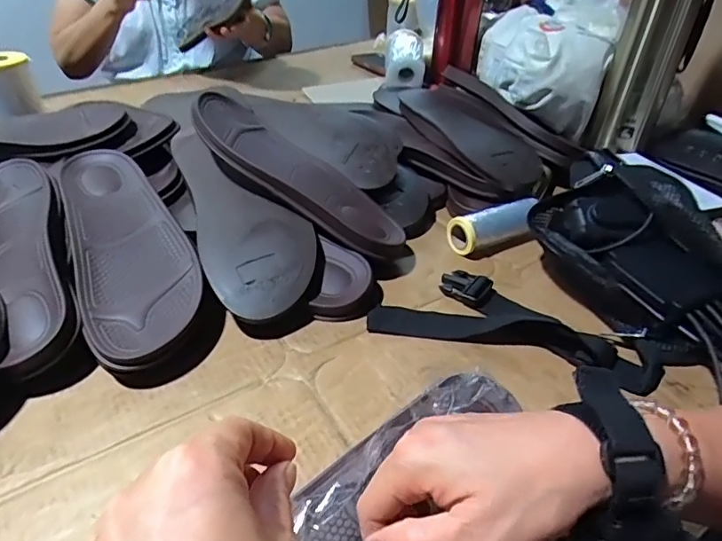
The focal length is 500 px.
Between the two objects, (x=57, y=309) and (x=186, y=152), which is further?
(x=186, y=152)

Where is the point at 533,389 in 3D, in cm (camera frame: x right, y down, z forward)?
(14.0, 9.7, 40.8)

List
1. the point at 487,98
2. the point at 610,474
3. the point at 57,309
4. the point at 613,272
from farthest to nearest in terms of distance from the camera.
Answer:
the point at 487,98, the point at 613,272, the point at 57,309, the point at 610,474

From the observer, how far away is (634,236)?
1.531 ft

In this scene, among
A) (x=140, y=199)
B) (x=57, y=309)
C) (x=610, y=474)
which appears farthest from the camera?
(x=140, y=199)

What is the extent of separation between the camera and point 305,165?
52.2 centimetres

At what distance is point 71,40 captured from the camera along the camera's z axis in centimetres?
94.2

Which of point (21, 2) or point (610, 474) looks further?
point (21, 2)

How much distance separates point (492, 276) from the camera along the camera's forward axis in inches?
20.01

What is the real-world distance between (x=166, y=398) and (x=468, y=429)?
240 millimetres

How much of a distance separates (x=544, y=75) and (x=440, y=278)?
1.136 feet

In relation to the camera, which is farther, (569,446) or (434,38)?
(434,38)

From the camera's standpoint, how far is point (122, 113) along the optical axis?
0.60 metres

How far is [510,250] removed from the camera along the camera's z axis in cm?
53.5

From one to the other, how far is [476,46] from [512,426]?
0.76m

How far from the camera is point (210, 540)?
148 millimetres

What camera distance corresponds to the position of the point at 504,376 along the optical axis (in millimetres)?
416

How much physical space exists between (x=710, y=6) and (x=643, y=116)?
0.16m

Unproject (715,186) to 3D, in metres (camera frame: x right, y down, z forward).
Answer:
(0.426, -0.101, 0.606)

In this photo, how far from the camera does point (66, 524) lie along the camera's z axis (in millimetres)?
305

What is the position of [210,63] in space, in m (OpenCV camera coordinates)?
(-0.316, -0.434, 1.055)

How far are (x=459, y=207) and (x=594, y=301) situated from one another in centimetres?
18.3

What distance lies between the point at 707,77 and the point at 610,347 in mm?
505
